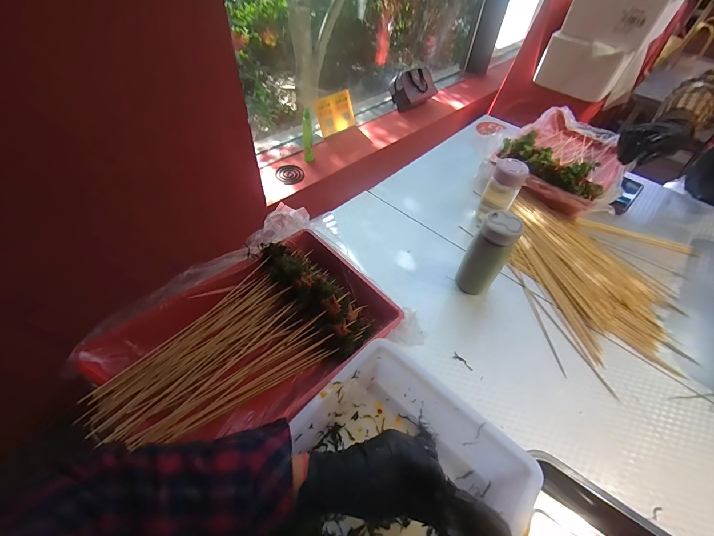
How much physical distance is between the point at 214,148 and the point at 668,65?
2.525m

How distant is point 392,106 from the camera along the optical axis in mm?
1602

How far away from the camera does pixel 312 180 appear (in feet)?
4.040

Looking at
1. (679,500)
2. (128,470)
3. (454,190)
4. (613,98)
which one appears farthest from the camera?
(613,98)

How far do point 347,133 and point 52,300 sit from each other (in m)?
1.220

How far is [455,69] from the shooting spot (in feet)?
6.689

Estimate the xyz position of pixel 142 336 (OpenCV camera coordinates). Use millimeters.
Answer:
(-312, 100, 468)

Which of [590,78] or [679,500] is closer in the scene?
[679,500]

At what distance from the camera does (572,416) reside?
1.568 ft

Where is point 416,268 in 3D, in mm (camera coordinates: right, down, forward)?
(120, 1, 650)

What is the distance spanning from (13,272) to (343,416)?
441mm

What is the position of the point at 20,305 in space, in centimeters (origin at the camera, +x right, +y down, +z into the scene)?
(-45.3, 5.0, 43.4)

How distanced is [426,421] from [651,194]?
85.8 centimetres

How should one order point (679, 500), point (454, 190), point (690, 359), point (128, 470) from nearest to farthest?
point (128, 470), point (679, 500), point (690, 359), point (454, 190)

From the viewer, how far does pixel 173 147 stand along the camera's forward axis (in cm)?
50.2

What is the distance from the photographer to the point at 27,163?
244 mm

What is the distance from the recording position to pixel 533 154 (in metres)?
0.732

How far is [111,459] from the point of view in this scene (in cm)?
26.7

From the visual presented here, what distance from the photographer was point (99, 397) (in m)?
0.420

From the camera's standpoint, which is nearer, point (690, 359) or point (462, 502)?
point (462, 502)

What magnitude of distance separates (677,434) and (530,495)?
0.314 metres

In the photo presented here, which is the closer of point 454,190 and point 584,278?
point 584,278

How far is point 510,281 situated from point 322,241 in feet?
1.216
